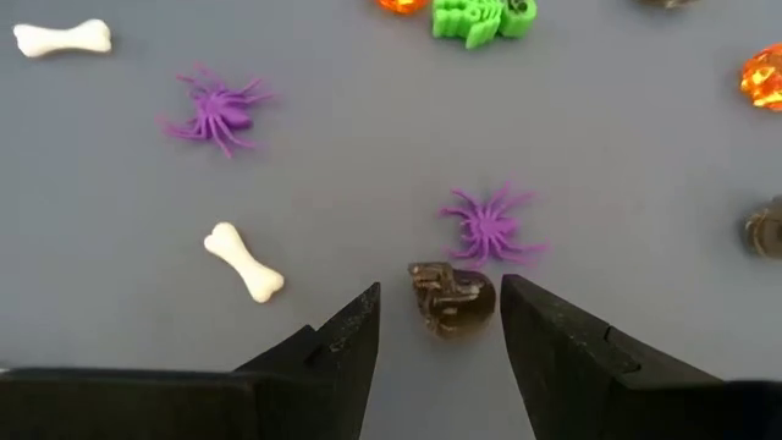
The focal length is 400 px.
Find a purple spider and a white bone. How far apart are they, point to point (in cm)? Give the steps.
Purple spider: at (490, 227), depth ≈ 11.8 cm
White bone: at (264, 281), depth ≈ 10.7 cm
Offset across the image ≈ 6.5 cm
Depth offset = 11.8 − 10.7 = 1.1 cm
Straight-line distance = √(offset across the image² + depth offset²) = √(6.5² + 1.1²) = 6.6 cm
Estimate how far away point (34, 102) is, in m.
0.117
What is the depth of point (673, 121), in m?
0.136
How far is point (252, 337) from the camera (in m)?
0.107
